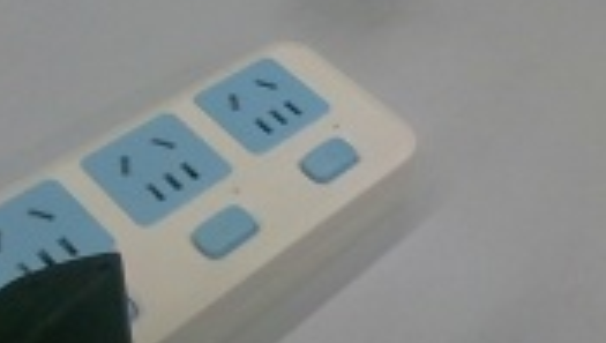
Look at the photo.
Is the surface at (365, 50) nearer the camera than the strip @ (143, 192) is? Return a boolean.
False
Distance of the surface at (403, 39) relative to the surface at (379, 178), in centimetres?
10.4 cm.
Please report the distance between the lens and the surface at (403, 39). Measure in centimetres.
32.7 cm.
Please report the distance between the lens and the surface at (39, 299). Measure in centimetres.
7.9 cm.
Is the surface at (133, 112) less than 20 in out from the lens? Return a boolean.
True
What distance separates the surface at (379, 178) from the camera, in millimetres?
243 mm.
